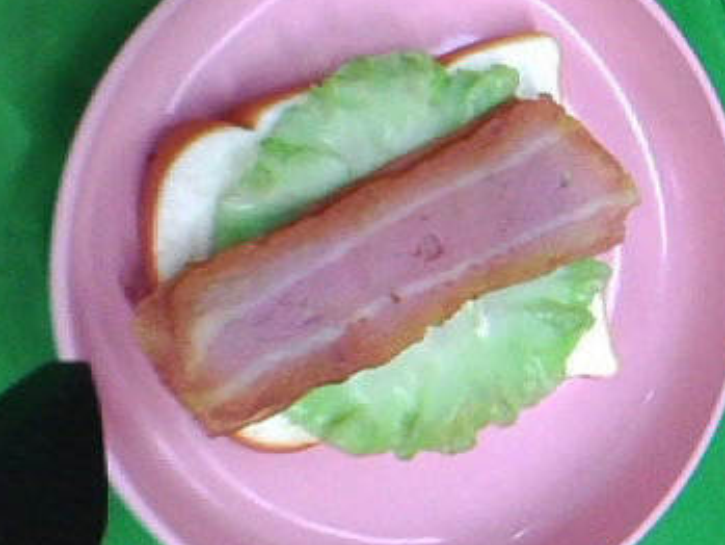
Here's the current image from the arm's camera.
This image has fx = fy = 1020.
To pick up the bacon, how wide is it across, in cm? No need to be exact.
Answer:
5
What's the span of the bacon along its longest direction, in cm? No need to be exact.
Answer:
14
